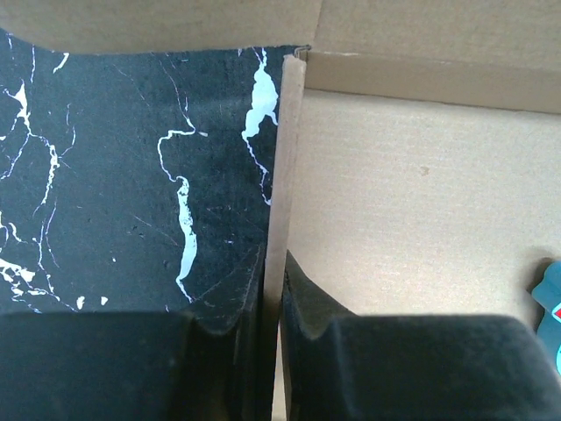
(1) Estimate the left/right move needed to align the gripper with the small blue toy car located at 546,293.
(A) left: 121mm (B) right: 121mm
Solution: B
